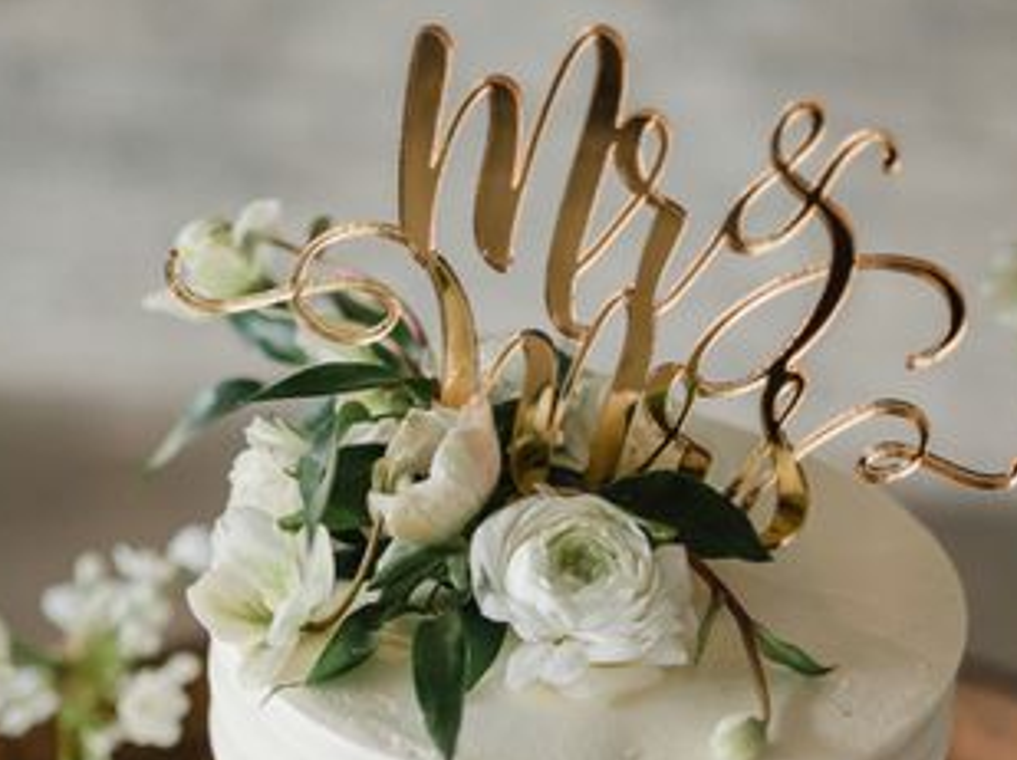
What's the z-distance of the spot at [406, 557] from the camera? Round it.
25 inches.
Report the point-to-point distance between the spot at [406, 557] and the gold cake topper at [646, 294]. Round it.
3 inches.
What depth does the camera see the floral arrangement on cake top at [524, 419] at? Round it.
26 inches.
